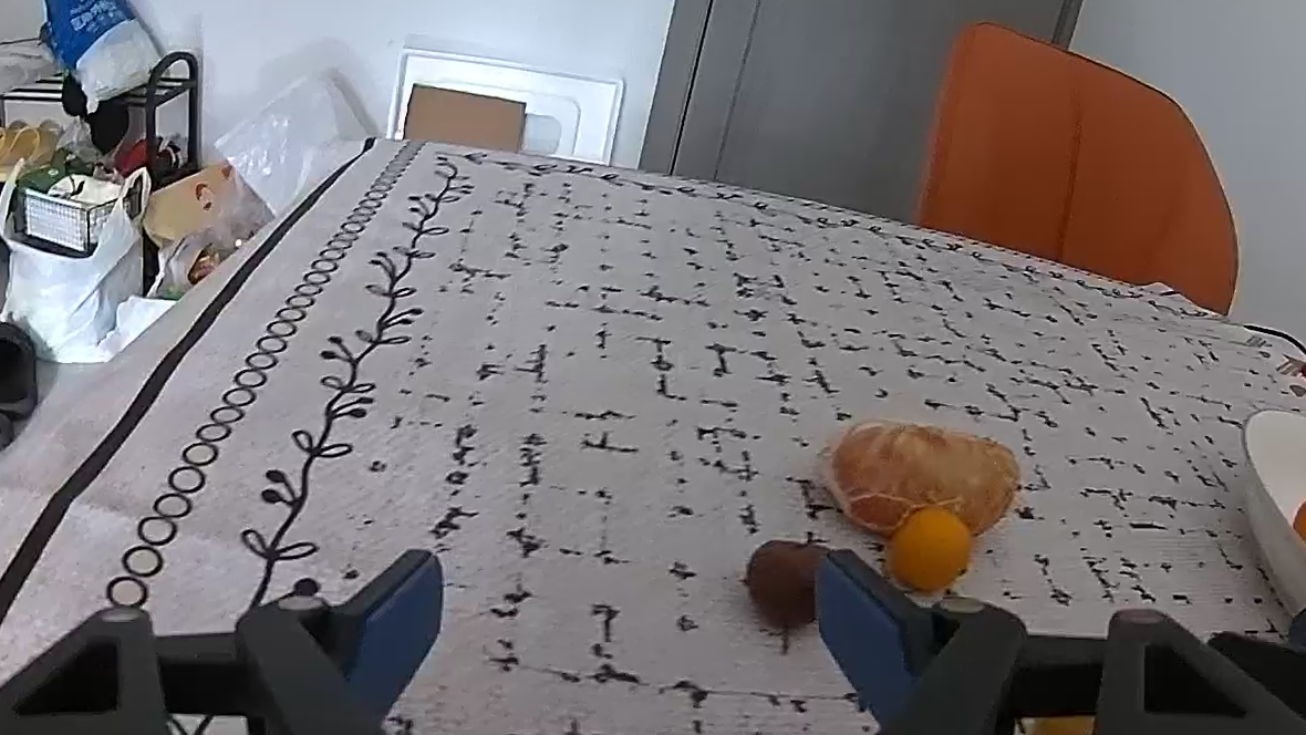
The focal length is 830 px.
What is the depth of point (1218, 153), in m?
1.124
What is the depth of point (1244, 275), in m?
1.055
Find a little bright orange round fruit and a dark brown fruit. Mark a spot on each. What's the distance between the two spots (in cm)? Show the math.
Little bright orange round fruit: at (928, 551), depth ≈ 22.7 cm
Dark brown fruit: at (780, 571), depth ≈ 20.8 cm
Gap across the image ≈ 4.8 cm
Depth gap = 22.7 - 20.8 = 1.9 cm
Total distance = sqrt(gap across the image^2 + depth gap^2) = sqrt(4.8^2 + 1.9^2) = 5.2 cm
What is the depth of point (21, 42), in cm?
135.5
